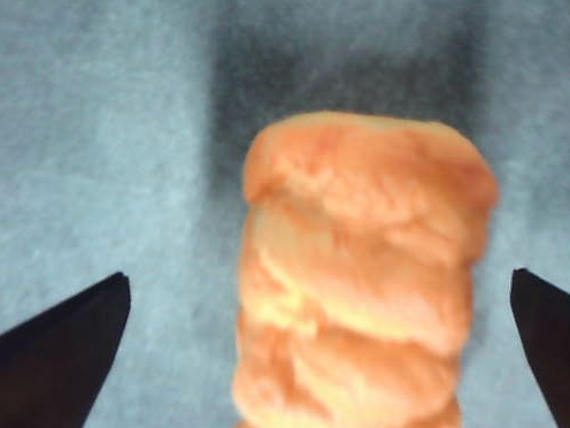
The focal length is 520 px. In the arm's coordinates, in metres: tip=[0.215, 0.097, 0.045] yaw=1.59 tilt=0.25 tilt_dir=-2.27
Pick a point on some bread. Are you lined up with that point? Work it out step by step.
Bread: at (364, 236)
Spot straight below the gripper: (323, 287)
Error right in the picture ≈ 0.010 m
Error up in the picture ≈ 0.018 m
Picture right, in the arm's axes = (cos(yaw), sin(yaw)) = (cos(1.59), sin(1.59)) = (-0.019, 1.000)
Picture up, in the arm's axes = (-sin(yaw), cos(yaw)) = (-1.000, -0.019)
Move = error right × picture right + error up × picture up = 0.010 × (-0.019, 1.000) + 0.018 × (-1.000, -0.019) = (-0.018, 0.010) m
Goal = tip + move = (0.215, 0.097) + (-0.018, 0.010) = (0.197, 0.107) m
Length of the move = √((-0.018)² + 0.010²) = 0.021 m
Lined up (within 0.02 m)? 0.021 ≥ 0.02, so no
